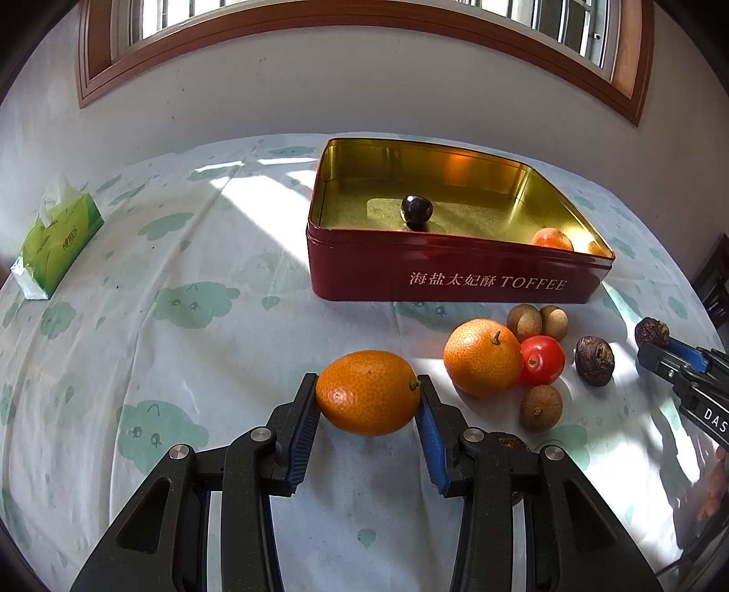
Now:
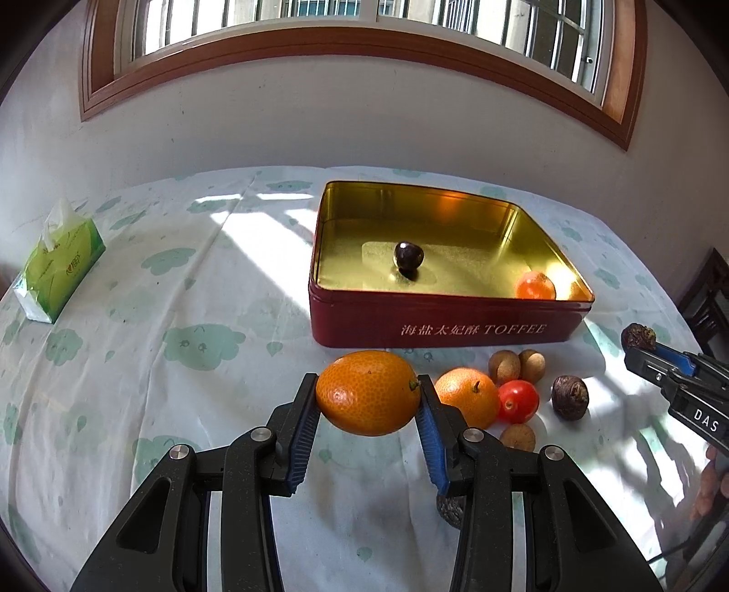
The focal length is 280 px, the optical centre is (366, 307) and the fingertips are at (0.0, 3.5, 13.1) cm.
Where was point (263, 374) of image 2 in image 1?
[257, 330]
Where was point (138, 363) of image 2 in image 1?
[128, 326]
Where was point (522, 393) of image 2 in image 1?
[546, 350]
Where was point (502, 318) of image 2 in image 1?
[519, 272]
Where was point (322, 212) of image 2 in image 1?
[324, 169]
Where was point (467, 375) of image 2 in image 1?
[485, 325]
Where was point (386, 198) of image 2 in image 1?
[392, 158]
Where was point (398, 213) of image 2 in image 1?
[406, 174]
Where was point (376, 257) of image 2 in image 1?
[382, 212]
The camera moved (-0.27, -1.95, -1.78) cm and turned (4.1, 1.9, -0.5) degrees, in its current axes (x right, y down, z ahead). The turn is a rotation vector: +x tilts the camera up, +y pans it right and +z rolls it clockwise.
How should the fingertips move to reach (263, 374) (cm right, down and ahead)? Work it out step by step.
Same point in image 1: (257, 330)
Lens distortion: too large to triangulate
Depth by eye: about 16.9 cm
Right of the camera: about -6.7 cm
Down from the camera: about 4.3 cm
Offset = (right, down, depth) - fingertips = (-6.7, 4.3, 16.9) - (0.0, 3.5, 13.1) = (-6.7, 0.8, 3.8) cm
Is that point where the fingertips would close? no
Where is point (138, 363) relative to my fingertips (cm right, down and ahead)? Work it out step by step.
Same point in image 1: (128, 326)
Lens distortion: too large to triangulate
Depth by eye: about 15.7 cm
Right of the camera: about -17.2 cm
Down from the camera: about 4.2 cm
Offset = (right, down, depth) - fingertips = (-17.2, 4.2, 15.7) - (0.0, 3.5, 13.1) = (-17.2, 0.7, 2.6) cm
Is that point where the fingertips would close? no
